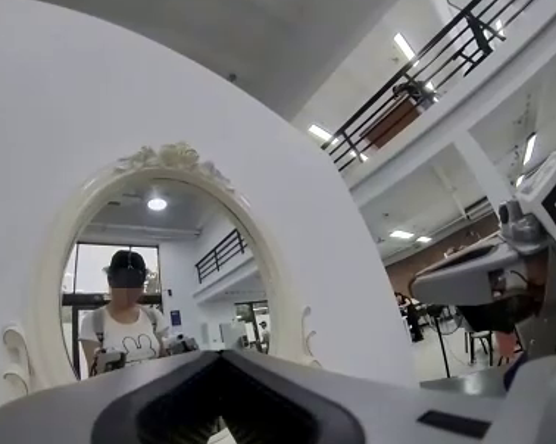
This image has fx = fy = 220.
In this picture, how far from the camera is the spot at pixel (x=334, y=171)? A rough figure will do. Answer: About 148 cm.
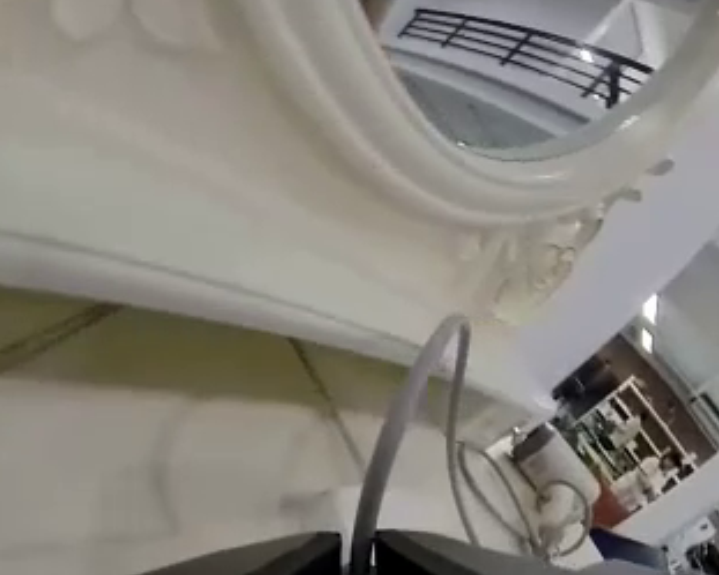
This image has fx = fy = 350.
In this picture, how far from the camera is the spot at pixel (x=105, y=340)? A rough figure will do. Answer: About 15 cm.
